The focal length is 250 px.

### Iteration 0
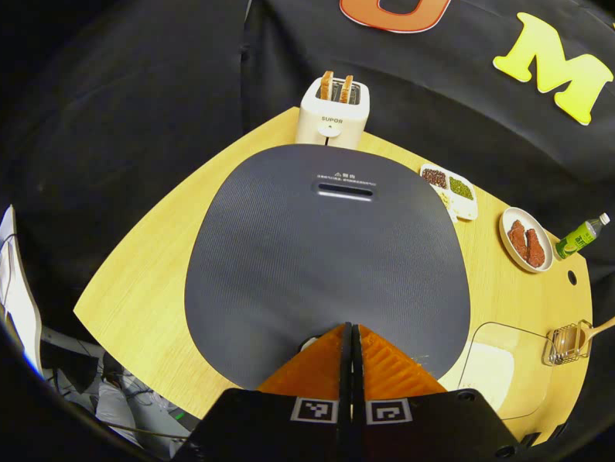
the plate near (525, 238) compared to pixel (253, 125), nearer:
The plate near (525, 238)

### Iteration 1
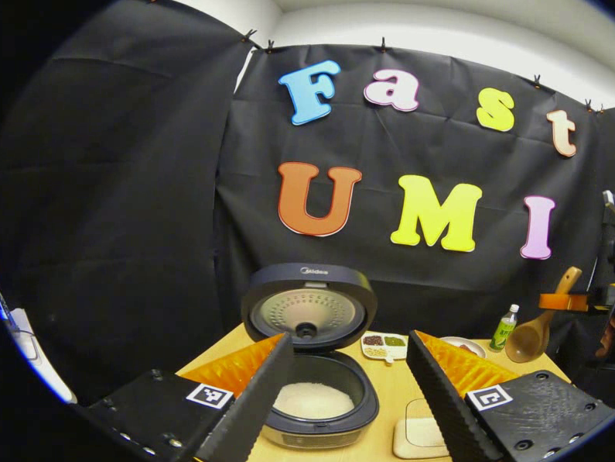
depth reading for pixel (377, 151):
35.1 inches

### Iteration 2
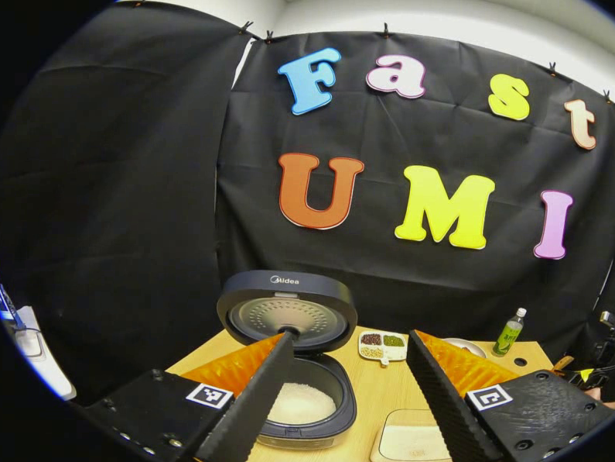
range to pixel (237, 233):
40.1 inches
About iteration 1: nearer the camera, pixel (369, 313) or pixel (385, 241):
Pixel (369, 313)
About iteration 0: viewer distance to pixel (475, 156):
22.8 inches

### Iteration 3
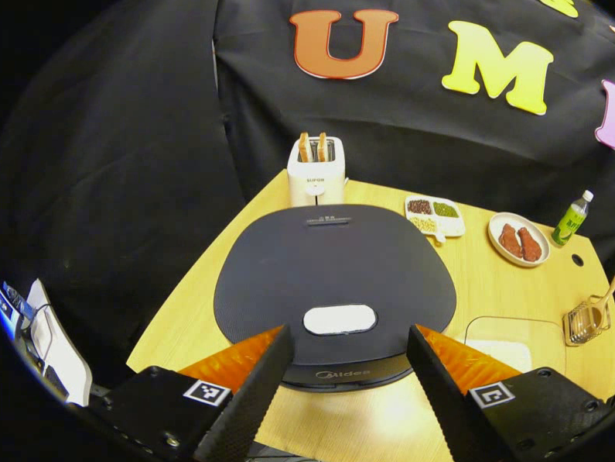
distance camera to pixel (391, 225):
9.9 inches
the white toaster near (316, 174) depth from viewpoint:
18.1 inches
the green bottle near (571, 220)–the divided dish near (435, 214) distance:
16.5 inches
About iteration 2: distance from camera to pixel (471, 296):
30.1 inches
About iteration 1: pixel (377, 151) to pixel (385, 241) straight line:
15.8 inches
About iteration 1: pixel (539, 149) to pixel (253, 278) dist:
49.1 inches
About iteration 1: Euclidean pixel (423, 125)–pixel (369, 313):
34.2 inches
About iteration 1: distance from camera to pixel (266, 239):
39.0 inches
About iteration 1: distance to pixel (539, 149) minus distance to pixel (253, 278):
12.2 inches
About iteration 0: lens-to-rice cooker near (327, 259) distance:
5.9 inches
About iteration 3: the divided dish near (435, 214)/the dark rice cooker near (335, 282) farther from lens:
The divided dish
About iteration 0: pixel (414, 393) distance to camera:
2.7 inches
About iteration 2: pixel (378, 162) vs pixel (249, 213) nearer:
Pixel (378, 162)
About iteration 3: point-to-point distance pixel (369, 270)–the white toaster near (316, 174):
12.0 inches
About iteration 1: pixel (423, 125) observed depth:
32.9 inches
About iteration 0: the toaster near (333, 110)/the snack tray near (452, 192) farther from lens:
The snack tray
